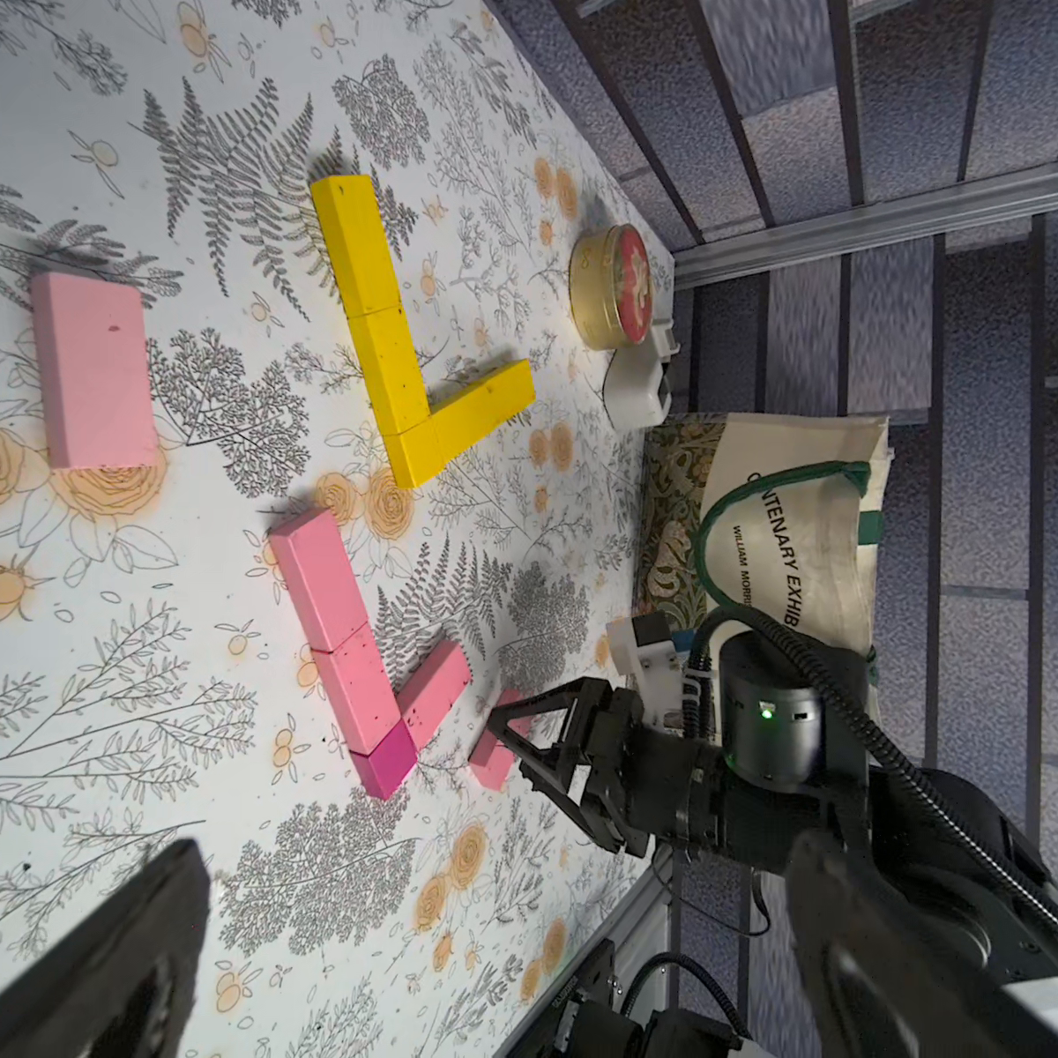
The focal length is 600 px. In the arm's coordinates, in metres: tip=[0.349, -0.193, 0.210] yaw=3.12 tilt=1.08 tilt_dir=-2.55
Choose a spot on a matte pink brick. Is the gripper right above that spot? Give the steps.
Matte pink brick: at (437, 681)
Where the gripper would land: (15, 710)
Offset right in the picture ≈ 0.204 m
Offset up in the picture ≈ -0.020 m (measured parallel to the ground, though from here the point appears above the landing spot)
Picture right, in the arm's axes = (cos(yaw), sin(yaw)) = (cos(3.12), sin(3.12)) = (-1.000, 0.022)
Picture up, in the arm's axes = (-sin(yaw), cos(yaw)) = (-0.022, -1.000)
Move = offset right * picture right + offset up * picture up = 0.204 * (-1.000, 0.022) + (-0.020) * (-0.022, -1.000) = (-0.204, 0.024) m
Target = tip + move = (0.349, -0.193) + (-0.204, 0.024) = (0.145, -0.169) m
Length of the move = sqrt((-0.204)^2 + 0.024^2) = 0.205 m
Lined up (within 0.02 m)? 0.205 >= 0.02, so no
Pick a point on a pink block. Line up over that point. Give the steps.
Pink block: at (90, 321)
Where the gripper would land: (15, 710)
Offset right in the picture ≈ 0.008 m
Offset up in the picture ≈ 0.121 m
Picture right, in the arm's axes = (cos(yaw), sin(yaw)) = (cos(3.12), sin(3.12)) = (-1.000, 0.022)
Picture up, in the arm's axes = (-sin(yaw), cos(yaw)) = (-0.022, -1.000)
Move = offset right * picture right + offset up * picture up = 0.008 * (-1.000, 0.022) + 0.121 * (-0.022, -1.000) = (-0.011, -0.121) m
Target = tip + move = (0.349, -0.193) + (-0.011, -0.121) = (0.338, -0.314) m
Length of the move = sqrt((-0.011)^2 + (-0.121)^2) = 0.121 m
Lined up before moving (within 0.02 m)? 0.121 >= 0.02, so no
